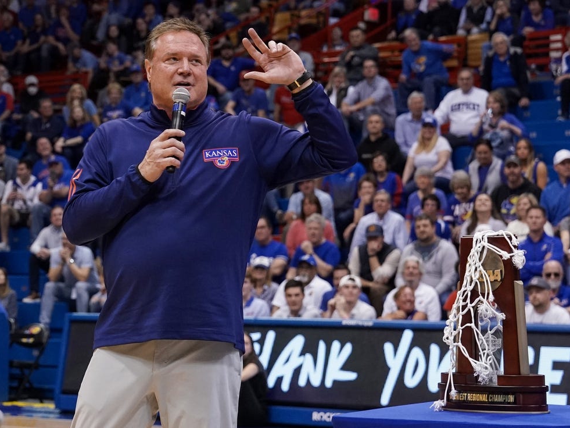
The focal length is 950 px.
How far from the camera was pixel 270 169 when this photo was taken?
11.3 ft

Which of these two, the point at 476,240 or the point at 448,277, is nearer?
the point at 476,240

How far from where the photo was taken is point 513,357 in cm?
346

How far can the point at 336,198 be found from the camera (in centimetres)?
1332

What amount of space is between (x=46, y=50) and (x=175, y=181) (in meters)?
19.0

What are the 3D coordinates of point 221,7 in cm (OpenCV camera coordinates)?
(-145, -466, 2150)

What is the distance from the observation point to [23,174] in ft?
51.1

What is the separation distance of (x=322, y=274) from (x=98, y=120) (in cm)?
683

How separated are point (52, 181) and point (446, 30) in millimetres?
7265

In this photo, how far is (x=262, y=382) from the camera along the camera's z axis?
8813 millimetres

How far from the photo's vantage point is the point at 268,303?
1120 centimetres

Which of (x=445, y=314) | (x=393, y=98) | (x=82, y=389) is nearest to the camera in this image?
(x=82, y=389)

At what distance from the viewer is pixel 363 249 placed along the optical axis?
1145 centimetres

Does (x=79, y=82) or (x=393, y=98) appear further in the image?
(x=79, y=82)

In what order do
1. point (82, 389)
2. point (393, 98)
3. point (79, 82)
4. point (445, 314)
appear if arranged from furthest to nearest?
point (79, 82) → point (393, 98) → point (445, 314) → point (82, 389)

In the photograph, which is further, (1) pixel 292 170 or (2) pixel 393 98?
(2) pixel 393 98

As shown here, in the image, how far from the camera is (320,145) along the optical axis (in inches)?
132

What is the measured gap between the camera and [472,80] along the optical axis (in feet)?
44.7

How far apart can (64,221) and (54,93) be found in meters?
18.1

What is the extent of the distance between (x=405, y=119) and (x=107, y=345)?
36.3ft

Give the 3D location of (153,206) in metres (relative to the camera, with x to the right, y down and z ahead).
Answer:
(-0.45, -0.02, 3.25)

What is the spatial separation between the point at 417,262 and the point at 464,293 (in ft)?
21.9

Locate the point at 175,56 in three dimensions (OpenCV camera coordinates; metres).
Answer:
(-0.39, -0.56, 3.38)
